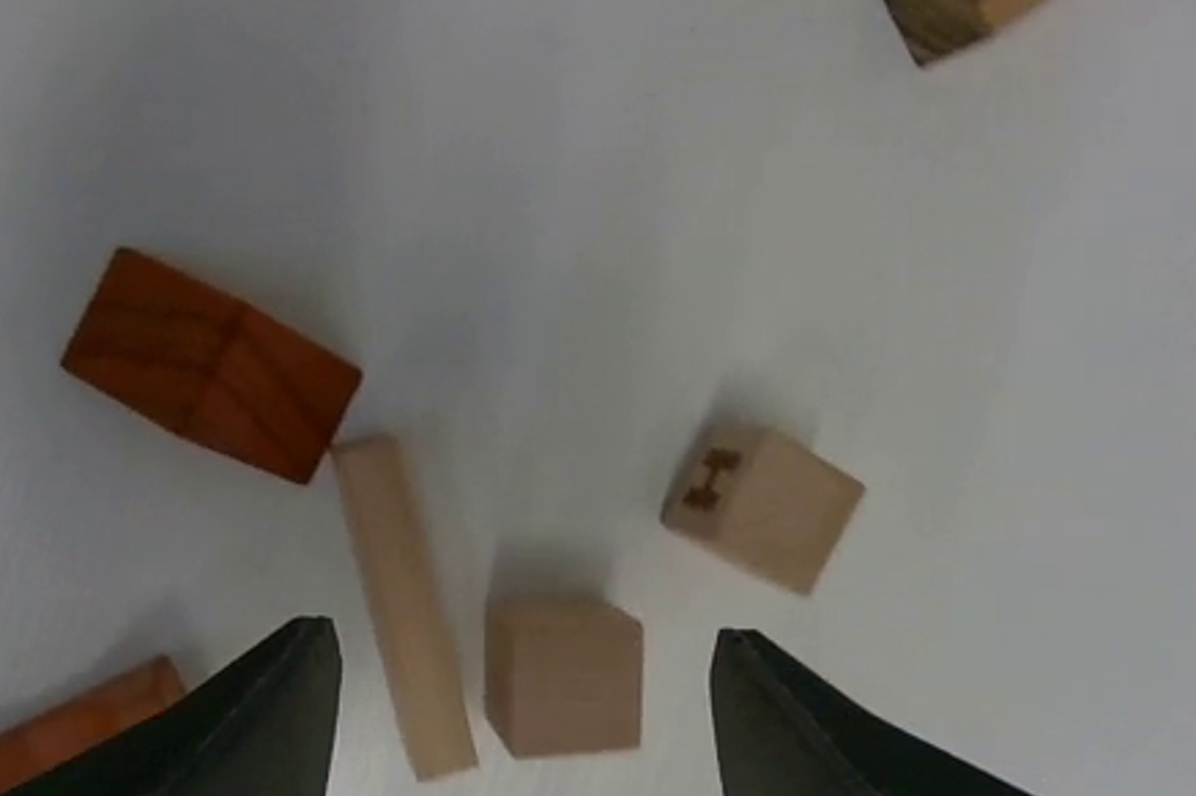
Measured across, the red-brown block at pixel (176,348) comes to 28 millimetres.
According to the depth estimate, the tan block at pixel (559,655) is 232 millimetres from the camera.
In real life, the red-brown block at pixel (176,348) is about 57 millimetres long.
